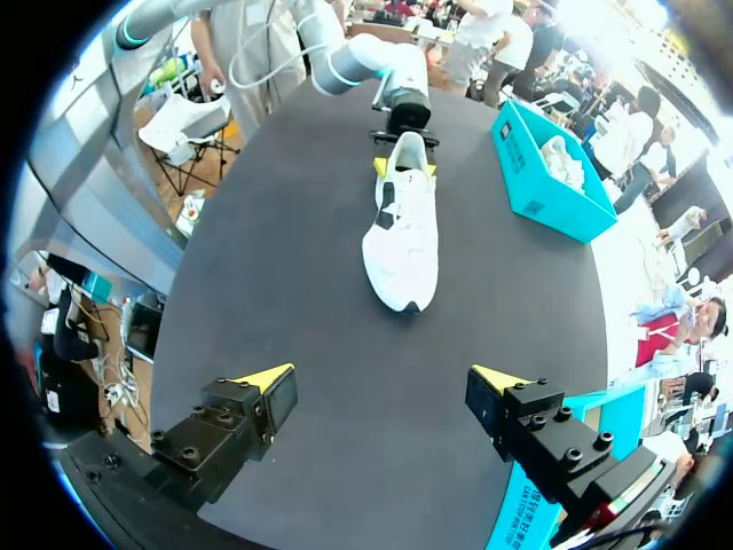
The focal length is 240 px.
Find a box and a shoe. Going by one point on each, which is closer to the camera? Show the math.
Box: at (543, 199), depth ~ 42.0 cm
Shoe: at (401, 243), depth ~ 32.2 cm
Compare the depths: 32.2 < 42.0
Answer: shoe
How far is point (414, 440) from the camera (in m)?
0.294
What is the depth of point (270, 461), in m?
0.249
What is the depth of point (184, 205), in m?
0.755
